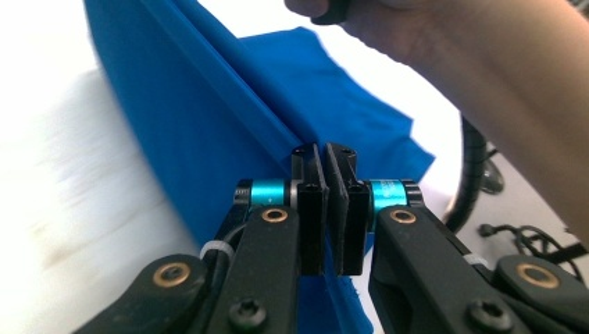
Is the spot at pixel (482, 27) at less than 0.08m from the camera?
Nope
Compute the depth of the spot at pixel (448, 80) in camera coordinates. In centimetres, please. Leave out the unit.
14.7
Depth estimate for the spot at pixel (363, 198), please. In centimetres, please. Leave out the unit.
8.2
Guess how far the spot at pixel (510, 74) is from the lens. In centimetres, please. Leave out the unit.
13.0
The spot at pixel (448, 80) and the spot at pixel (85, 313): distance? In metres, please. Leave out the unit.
0.197
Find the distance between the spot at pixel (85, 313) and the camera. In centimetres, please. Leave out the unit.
12.9
